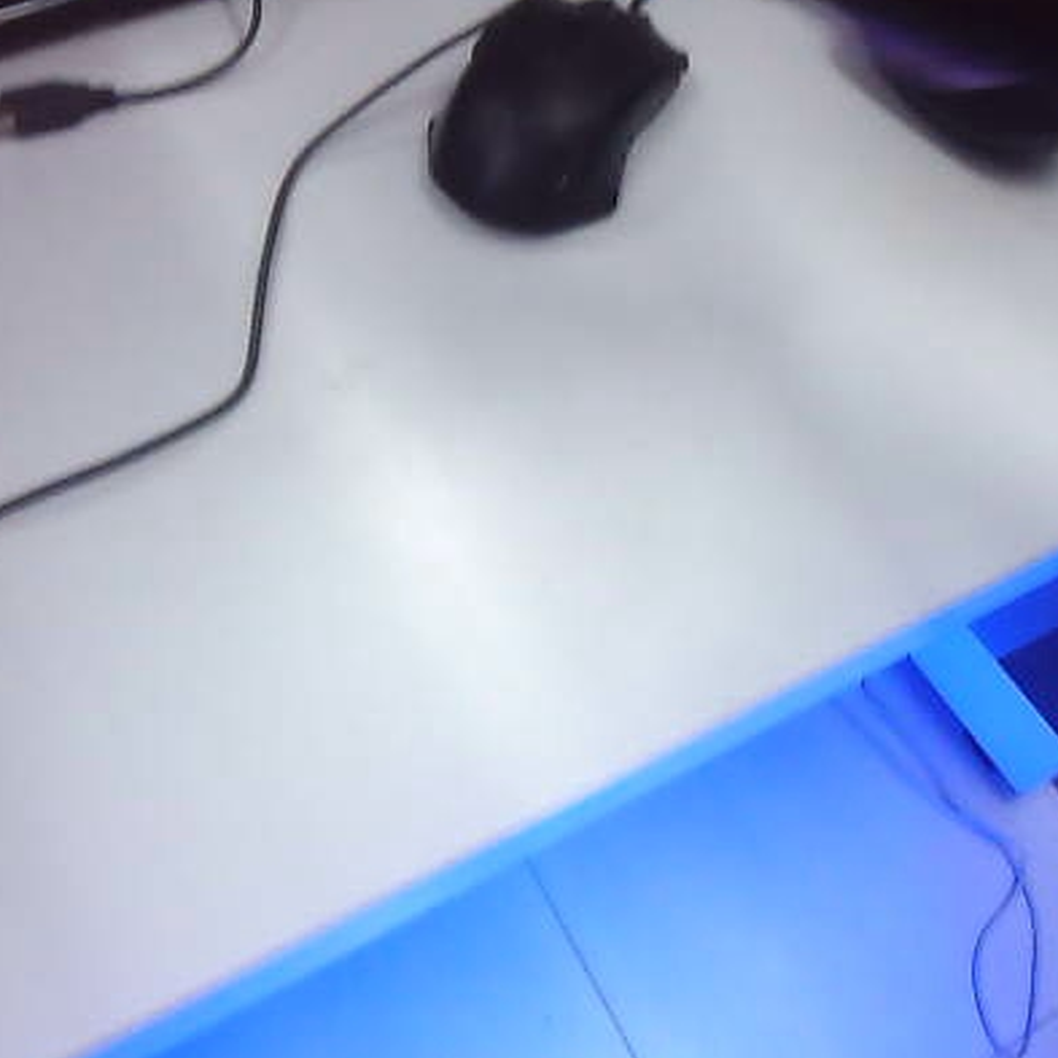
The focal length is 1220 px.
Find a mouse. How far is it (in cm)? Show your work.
Location: (563, 82)
Endpoints: (467, 70), (628, 152)
Size in the image = √((628 − 467)² + (152 − 70)²) = 181 px
Physical size ≈ 5.7 cm
Depth = focal length × physical size / size in the image = 1220 × 5.7 / 181 = 38.4 cm
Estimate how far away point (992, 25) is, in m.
0.226
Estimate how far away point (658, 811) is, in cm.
111.8
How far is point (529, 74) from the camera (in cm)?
39.2
